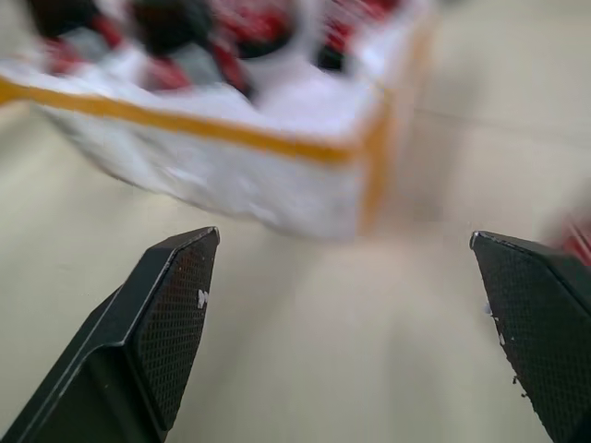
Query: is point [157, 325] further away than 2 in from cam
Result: Yes
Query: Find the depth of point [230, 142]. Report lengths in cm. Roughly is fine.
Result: It's 19 cm away.
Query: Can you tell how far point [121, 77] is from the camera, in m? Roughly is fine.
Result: Estimated at 0.23 m.
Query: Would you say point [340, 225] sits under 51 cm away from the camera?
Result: Yes
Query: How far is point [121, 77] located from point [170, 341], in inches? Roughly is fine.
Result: I get 8 in.
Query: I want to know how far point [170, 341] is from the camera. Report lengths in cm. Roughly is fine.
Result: About 7 cm from the camera.
